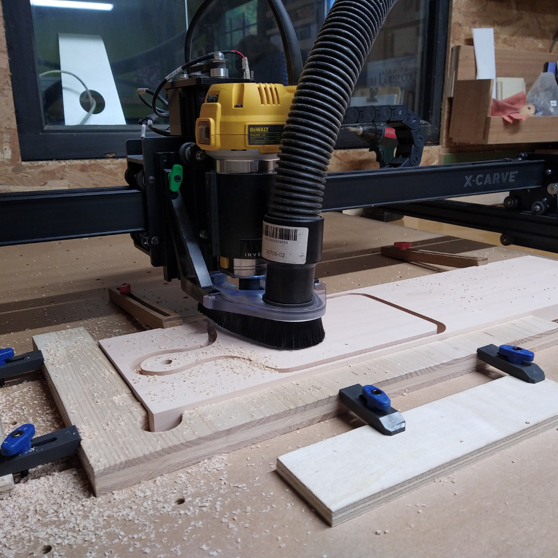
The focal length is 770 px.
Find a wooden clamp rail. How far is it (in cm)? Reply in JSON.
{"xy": [431, 257], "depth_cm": 111.5}
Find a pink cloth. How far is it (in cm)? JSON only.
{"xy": [509, 108], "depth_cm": 177.0}
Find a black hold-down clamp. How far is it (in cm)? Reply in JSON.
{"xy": [373, 408], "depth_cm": 69.2}
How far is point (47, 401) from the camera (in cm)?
73.6
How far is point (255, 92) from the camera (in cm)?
74.7
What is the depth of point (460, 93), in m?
1.825
